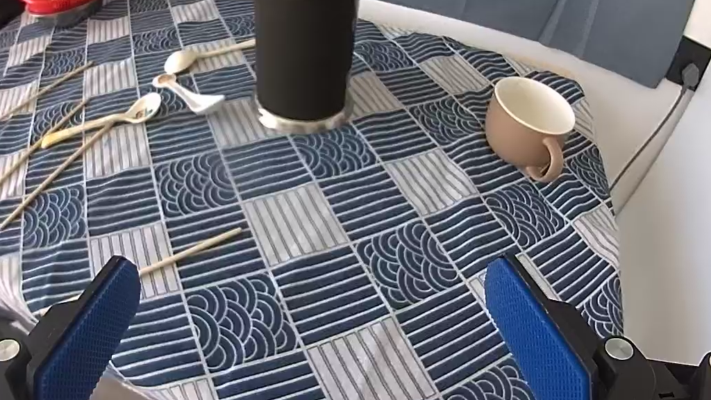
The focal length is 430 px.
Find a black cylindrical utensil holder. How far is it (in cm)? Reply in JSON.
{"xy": [305, 39], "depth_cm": 39.6}
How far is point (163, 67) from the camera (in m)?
0.553
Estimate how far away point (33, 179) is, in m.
0.391
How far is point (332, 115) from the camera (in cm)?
47.1
